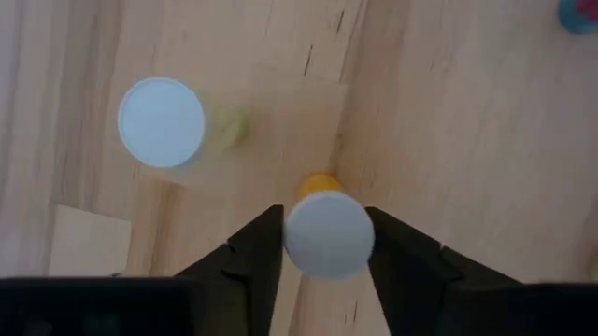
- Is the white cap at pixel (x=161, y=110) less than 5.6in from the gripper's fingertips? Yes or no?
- yes
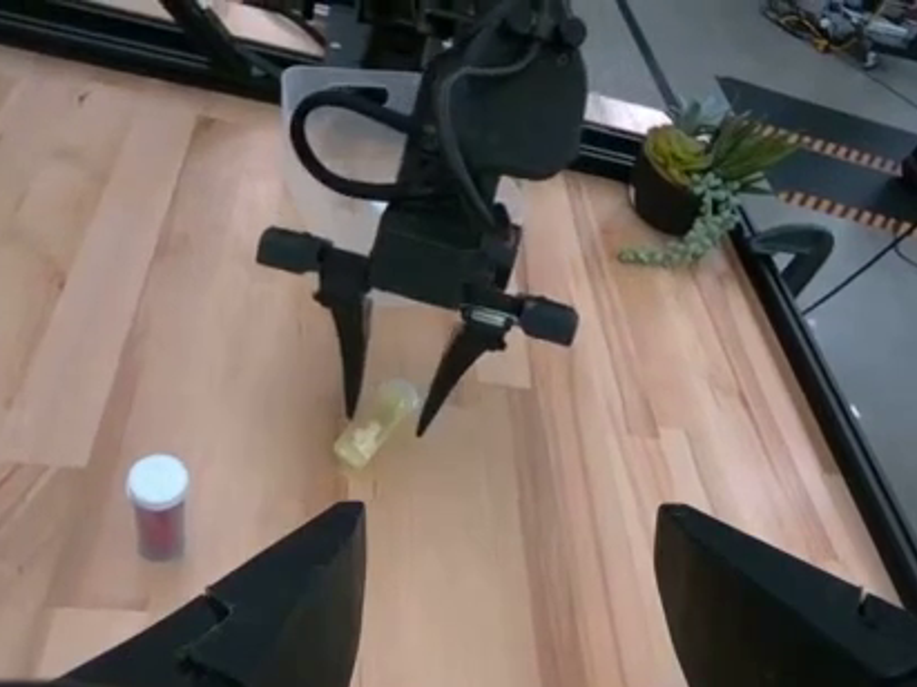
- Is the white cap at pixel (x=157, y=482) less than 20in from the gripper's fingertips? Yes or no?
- yes
